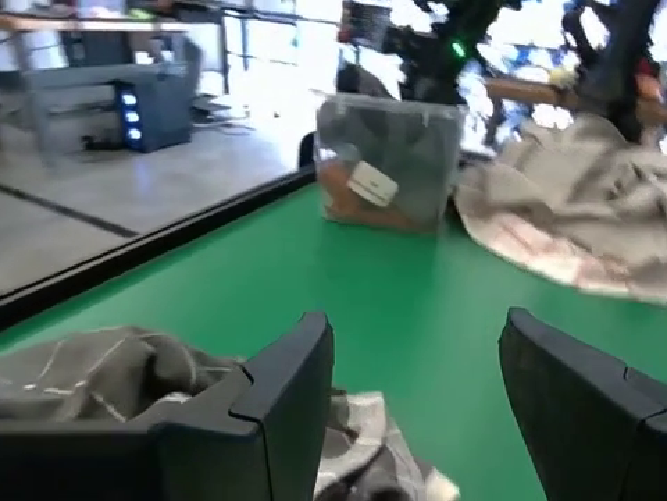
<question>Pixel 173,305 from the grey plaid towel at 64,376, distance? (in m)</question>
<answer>0.182 meters</answer>
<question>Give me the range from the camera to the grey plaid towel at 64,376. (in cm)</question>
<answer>20.2 centimeters</answer>
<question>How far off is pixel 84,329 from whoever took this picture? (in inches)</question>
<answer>13.9 inches</answer>
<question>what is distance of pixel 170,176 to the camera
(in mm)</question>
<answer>2918 millimeters</answer>
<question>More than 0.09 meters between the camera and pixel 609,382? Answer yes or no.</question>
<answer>no</answer>
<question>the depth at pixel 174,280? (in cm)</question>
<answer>41.9 centimeters</answer>
